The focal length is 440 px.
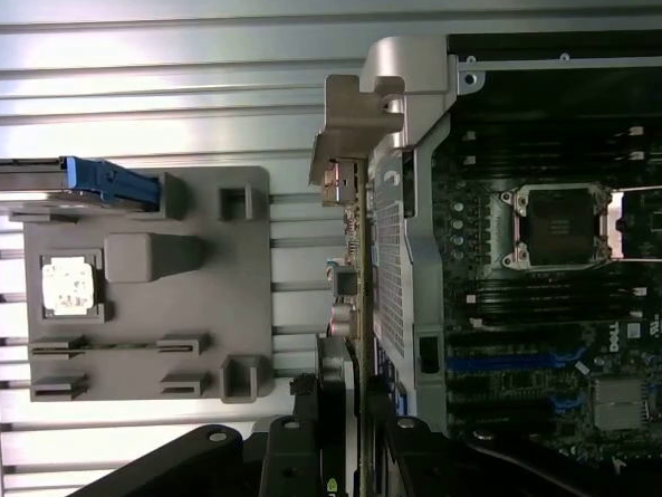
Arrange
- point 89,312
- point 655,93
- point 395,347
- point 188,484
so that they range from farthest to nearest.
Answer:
point 89,312, point 655,93, point 395,347, point 188,484

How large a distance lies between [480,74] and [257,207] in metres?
0.206

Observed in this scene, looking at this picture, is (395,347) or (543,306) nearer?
(395,347)

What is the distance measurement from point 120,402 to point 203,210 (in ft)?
0.632

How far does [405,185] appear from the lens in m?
0.247

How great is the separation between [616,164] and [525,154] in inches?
3.20

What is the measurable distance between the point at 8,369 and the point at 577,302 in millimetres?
517

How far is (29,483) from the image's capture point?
395 mm

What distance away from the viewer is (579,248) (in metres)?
0.385

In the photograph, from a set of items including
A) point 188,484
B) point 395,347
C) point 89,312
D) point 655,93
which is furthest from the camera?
point 89,312

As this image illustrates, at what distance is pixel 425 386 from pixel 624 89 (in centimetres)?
23.8

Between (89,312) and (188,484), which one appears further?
(89,312)

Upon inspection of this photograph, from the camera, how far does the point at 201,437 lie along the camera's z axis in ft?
0.325

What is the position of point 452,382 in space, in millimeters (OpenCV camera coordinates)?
(107, 118, 386)

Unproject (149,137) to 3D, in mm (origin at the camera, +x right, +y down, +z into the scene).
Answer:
(-163, -99, 391)

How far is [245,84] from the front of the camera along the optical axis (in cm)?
39.0

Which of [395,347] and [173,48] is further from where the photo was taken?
[173,48]

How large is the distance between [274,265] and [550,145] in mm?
263

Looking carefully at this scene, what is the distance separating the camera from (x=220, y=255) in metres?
0.390

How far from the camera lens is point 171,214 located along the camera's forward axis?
357 mm

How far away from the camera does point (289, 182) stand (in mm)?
394

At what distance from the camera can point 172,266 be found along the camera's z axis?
0.297 m

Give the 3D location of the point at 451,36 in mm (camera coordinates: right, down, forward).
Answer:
(62, -109, 228)
